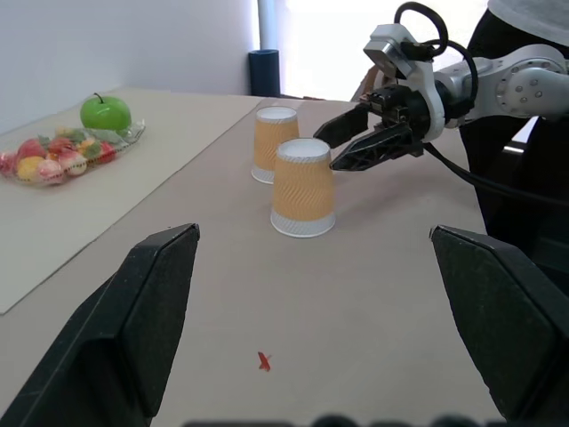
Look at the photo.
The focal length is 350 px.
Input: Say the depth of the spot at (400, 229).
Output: 36.4cm
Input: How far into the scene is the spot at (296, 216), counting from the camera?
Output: 35.6cm
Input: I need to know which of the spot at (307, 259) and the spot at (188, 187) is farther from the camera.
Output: the spot at (188, 187)
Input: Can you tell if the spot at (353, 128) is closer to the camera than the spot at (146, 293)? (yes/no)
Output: no
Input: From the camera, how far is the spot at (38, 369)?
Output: 5.5cm
